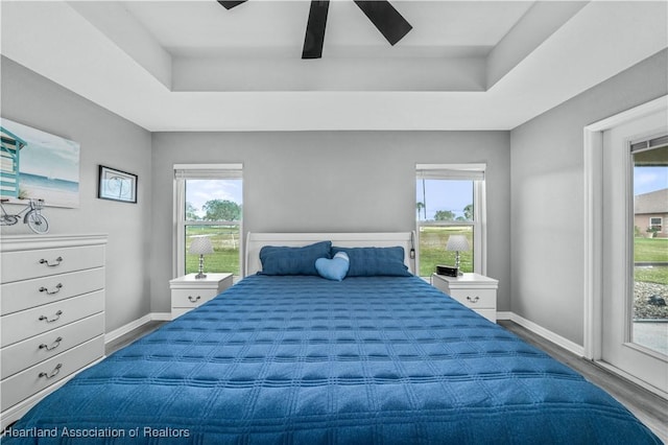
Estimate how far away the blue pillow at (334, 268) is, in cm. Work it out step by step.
Edge pixels: (314, 266), (349, 266)
Actual size ≈ 33.2 cm
Size in pixels = 349 − 314 = 35 px
Focal length ≈ 300 px
Distance = focal length × actual size / size in pixels = 300 × 33.2 / 35 = 284.6 cm
